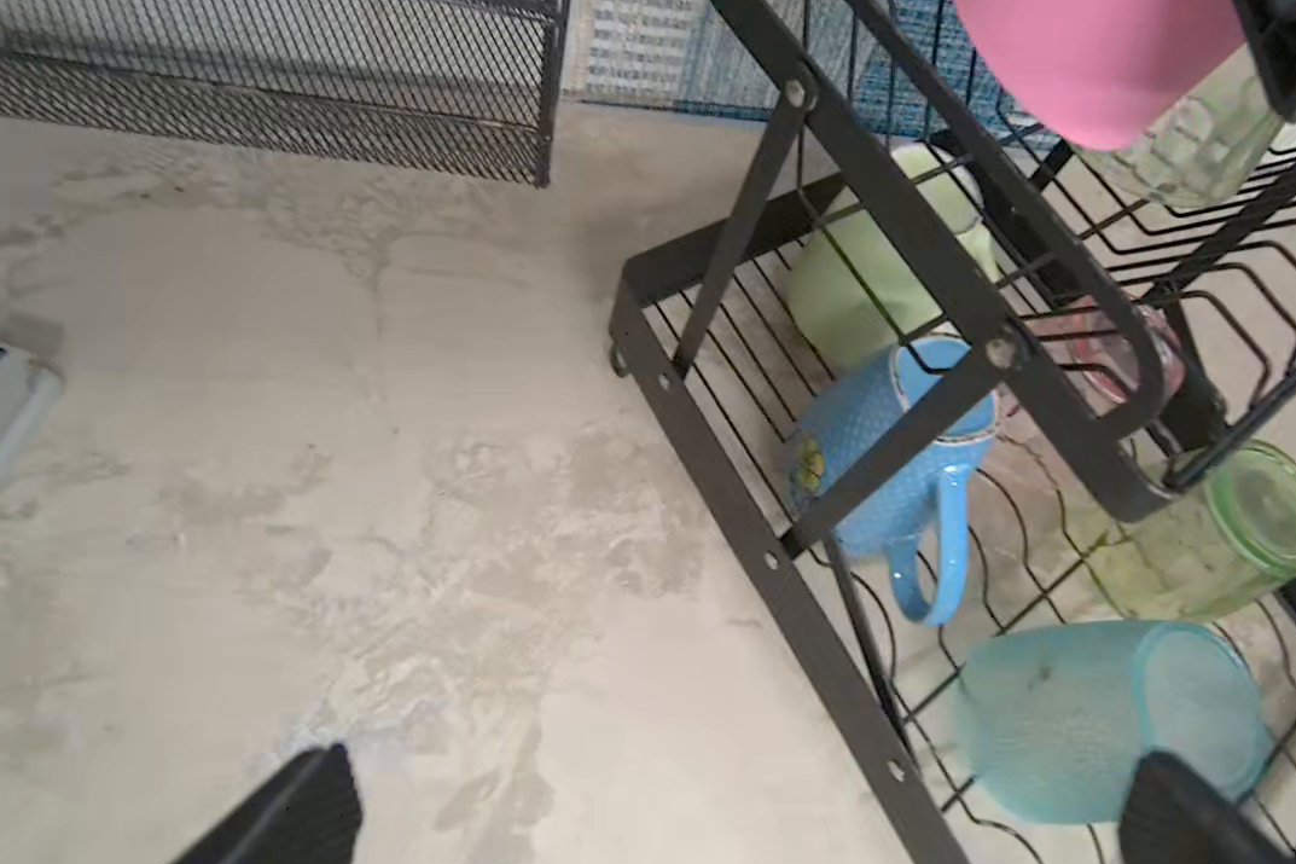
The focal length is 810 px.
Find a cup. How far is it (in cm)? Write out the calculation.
Pixel: (1085, 696)
Endpoints: (968, 743), (1260, 694)
Size in the image = sqrt((1260 - 968)**2 + (743 - 694)**2) = 296 px
Physical size ~ 12.5 cm
Depth = focal length * physical size / size in the image = 810 * 12.5 / 296 = 34.2 cm
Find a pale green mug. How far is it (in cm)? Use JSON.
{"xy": [842, 323], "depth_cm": 45.6}
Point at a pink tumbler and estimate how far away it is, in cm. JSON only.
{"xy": [1092, 1], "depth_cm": 18.9}
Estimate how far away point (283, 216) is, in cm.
44.9
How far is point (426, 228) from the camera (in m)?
0.468
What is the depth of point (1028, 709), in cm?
35.0
